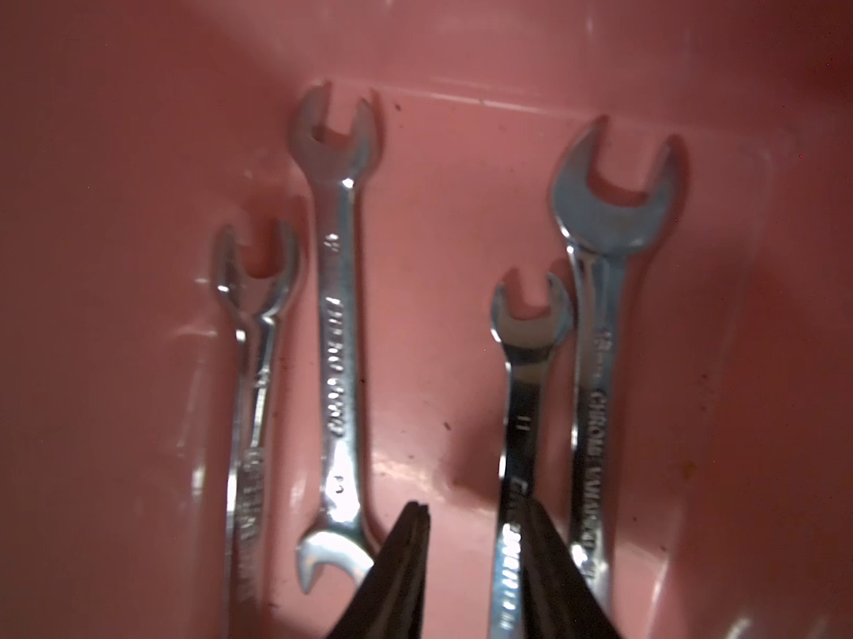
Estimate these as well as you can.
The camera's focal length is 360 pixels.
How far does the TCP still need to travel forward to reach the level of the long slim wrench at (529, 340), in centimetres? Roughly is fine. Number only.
3
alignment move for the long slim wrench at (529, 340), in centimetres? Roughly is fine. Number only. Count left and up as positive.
[-2, +4]
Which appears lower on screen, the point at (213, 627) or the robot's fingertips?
the point at (213, 627)
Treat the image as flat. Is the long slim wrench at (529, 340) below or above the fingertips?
above
